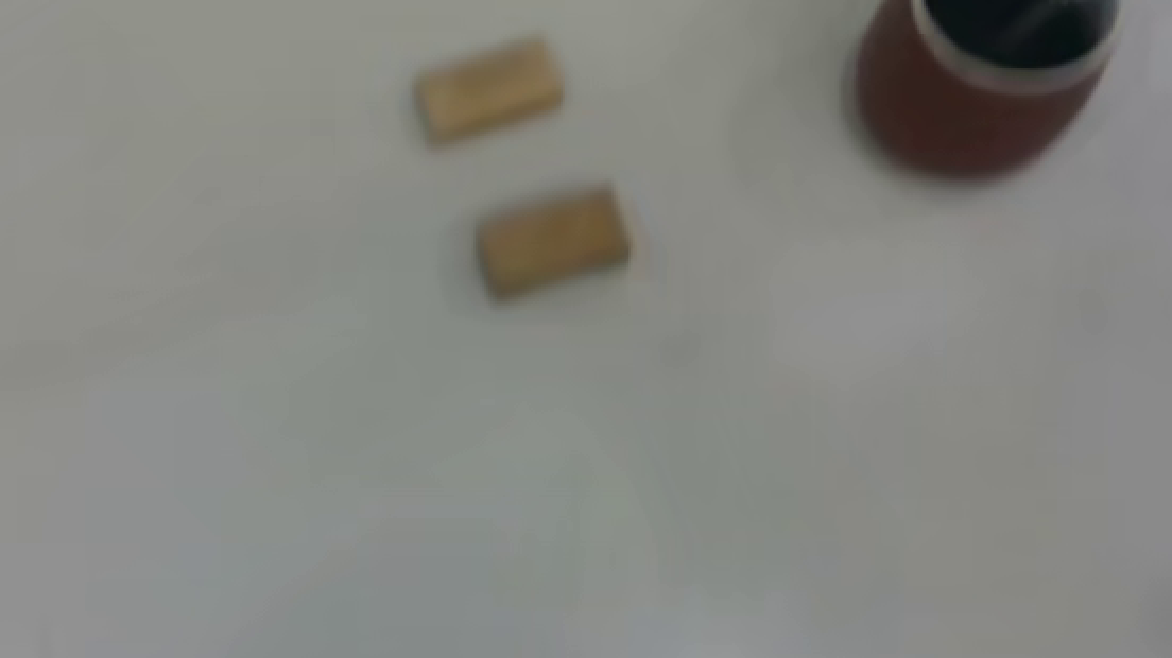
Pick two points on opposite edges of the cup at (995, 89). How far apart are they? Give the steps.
Physical size ≈ 9.4 cm
Edges: (854, 89), (1092, 89)
Size in pixels = 1092 - 854 = 238 px
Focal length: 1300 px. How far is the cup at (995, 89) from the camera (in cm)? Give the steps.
Depth = focal length · physical size / size in pixels = 1300 · 9.4 / 238 = 51.3 cm
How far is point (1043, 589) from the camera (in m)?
0.534
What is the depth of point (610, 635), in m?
0.540
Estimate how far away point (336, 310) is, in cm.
57.3
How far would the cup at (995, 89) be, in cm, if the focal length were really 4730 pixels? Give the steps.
Depth = focal length · physical size / size in pixels = 4730 · 9.4 / 238 = 186.8 cm
